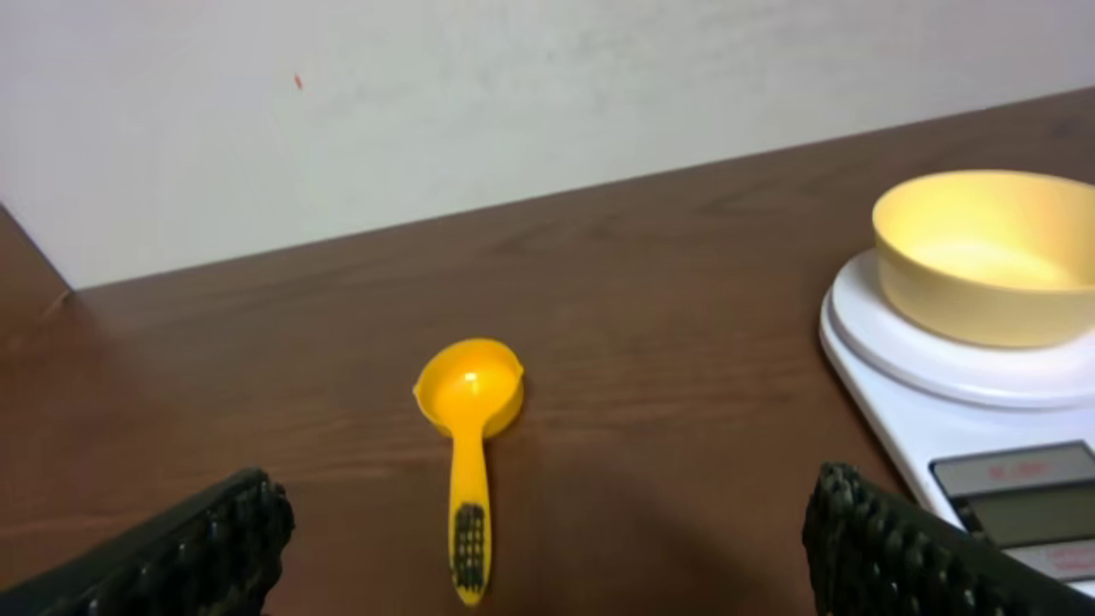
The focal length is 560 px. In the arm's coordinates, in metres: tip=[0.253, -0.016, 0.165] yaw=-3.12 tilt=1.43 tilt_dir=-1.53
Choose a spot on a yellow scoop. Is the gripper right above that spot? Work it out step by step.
Yellow scoop: pixel (469, 390)
Spot straight below the gripper: below the image
Gap right in the image ≈ -0.080 m
Gap up in the image ≈ 0.205 m
Image right, in the arm's axes = (cos(yaw), sin(yaw)) = (cos(-3.12), sin(-3.12)) = (-1.000, -0.022)
Image up, in the arm's axes = (-sin(yaw), cos(yaw)) = (0.022, -1.000)
Move = gap right × image right + gap up × image up = -0.080 × (-1.000, -0.022) + 0.205 × (0.022, -1.000) = (0.085, -0.203) m
New position = tip + move = (0.253, -0.016) + (0.085, -0.203) = (0.338, -0.219) m
Distance to move = √(0.085² + (-0.203)²) = 0.220 m
Lined up (within 0.02 m)? 0.220 ≥ 0.02, so no
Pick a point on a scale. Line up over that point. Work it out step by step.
Scale: pixel (979, 413)
Spot straight below the gripper: below the image
Gap right in the image ≈ 0.183 m
Gap up in the image ≈ 0.129 m
Image right, in the arm's axes = (cos(yaw), sin(yaw)) = (cos(-3.12), sin(-3.12)) = (-1.000, -0.022)
Image up, in the arm's axes = (-sin(yaw), cos(yaw)) = (0.022, -1.000)
Move = gap right × image right + gap up × image up = 0.183 × (-1.000, -0.022) + 0.129 × (0.022, -1.000) = (-0.180, -0.133) m
New position = tip + move = (0.253, -0.016) + (-0.180, -0.133) = (0.073, -0.149) m
Distance to move = √((-0.180)² + (-0.133)²) = 0.224 m
Lined up to begin with (within 0.02 m)? 0.224 ≥ 0.02, so no
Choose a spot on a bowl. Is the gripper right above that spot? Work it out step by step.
Bowl: pixel (982, 231)
Spot straight below the gripper: below the image
Gap right in the image ≈ 0.237 m
Gap up in the image ≈ 0.231 m
Image right, in the arm's axes = (cos(yaw), sin(yaw)) = (cos(-3.12), sin(-3.12)) = (-1.000, -0.022)
Image up, in the arm's axes = (-sin(yaw), cos(yaw)) = (0.022, -1.000)
Move = gap right × image right + gap up × image up = 0.237 × (-1.000, -0.022) + 0.231 × (0.022, -1.000) = (-0.232, -0.236) m
New position = tip + move = (0.253, -0.016) + (-0.232, -0.236) = (0.021, -0.252) m
Distance to move = √((-0.232)² + (-0.236)²) = 0.331 m
Lined up (within 0.02 m)? 0.331 ≥ 0.02, so no
